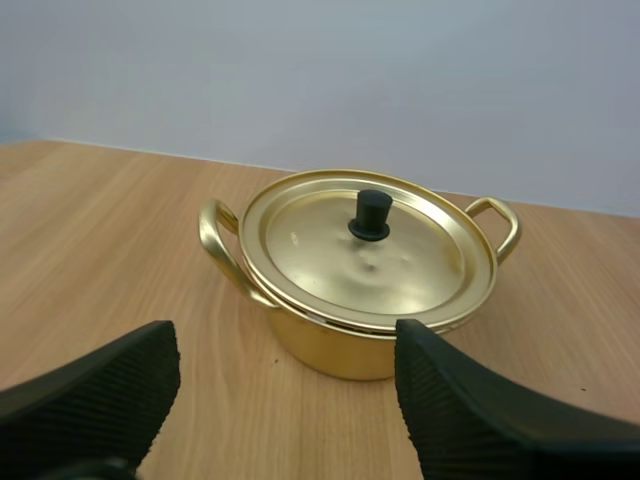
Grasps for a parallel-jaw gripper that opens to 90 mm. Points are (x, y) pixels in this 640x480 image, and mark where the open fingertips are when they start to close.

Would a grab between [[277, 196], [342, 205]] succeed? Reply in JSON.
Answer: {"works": false, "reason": "misses"}

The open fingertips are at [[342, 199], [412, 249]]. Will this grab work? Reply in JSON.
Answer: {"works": true}

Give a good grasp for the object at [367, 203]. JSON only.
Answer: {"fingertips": [[330, 225], [408, 235]]}

